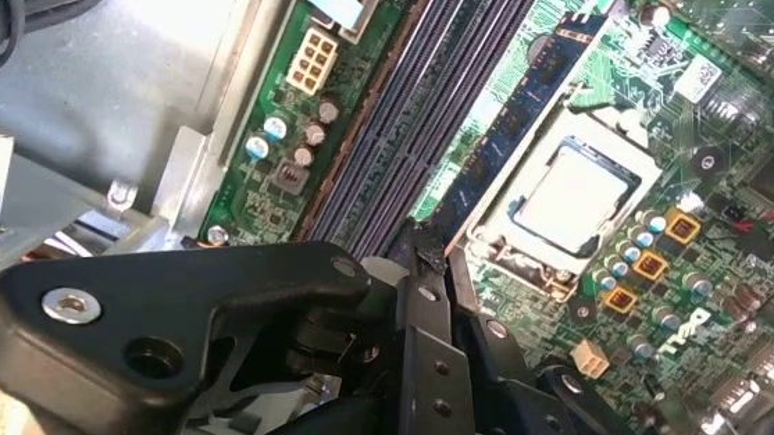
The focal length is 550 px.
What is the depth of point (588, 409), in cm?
11.1
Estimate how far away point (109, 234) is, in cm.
22.1
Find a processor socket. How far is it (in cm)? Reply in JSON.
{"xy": [575, 193], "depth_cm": 20.6}
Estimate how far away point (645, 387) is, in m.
0.256
